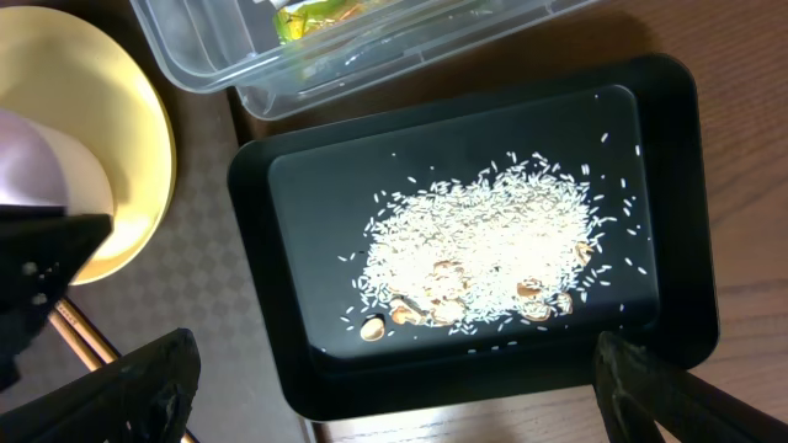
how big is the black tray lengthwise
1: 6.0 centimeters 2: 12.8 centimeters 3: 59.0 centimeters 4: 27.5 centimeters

4

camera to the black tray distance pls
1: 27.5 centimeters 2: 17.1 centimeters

1

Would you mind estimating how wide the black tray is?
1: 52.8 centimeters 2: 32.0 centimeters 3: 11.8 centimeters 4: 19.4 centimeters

4

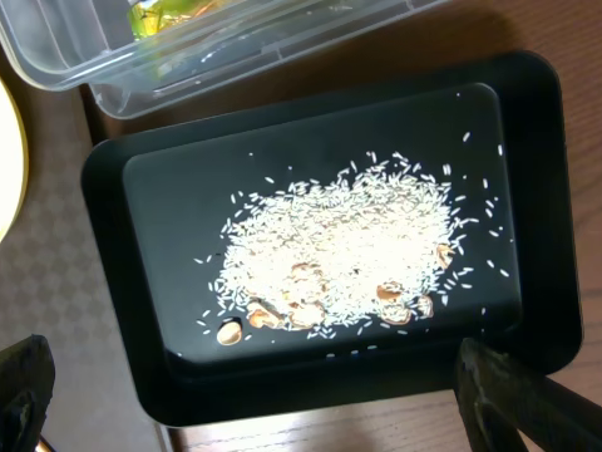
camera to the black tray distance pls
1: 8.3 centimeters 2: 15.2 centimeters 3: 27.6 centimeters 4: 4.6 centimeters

3

